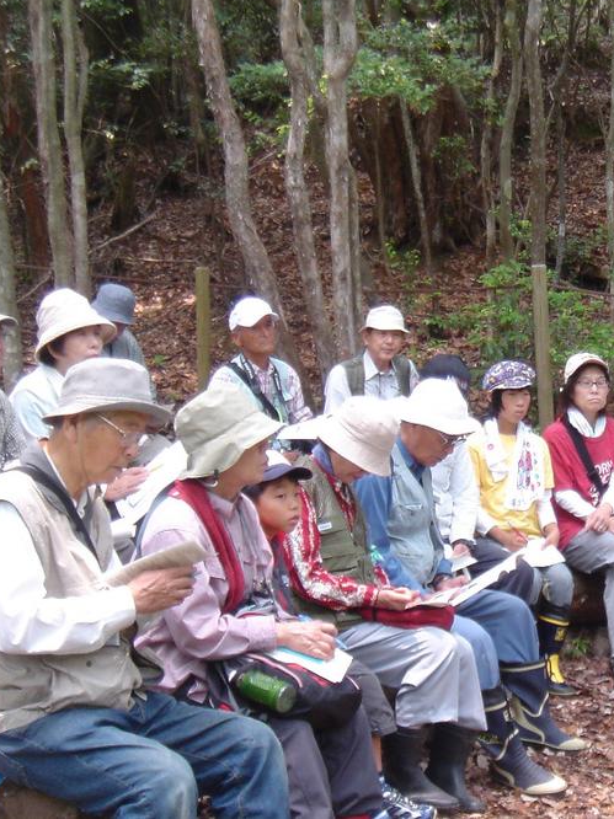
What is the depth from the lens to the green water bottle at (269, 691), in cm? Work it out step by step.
Edges: (234, 679), (296, 701)
Actual size across the view ≈ 20.9 cm
Size in the image = sqrt((296 - 234)^2 + (701 - 679)^2) = 66 px
Focal length ≈ 1160 px
Depth = focal length * actual size / size in the image = 1160 * 20.9 / 66 = 367.3 cm
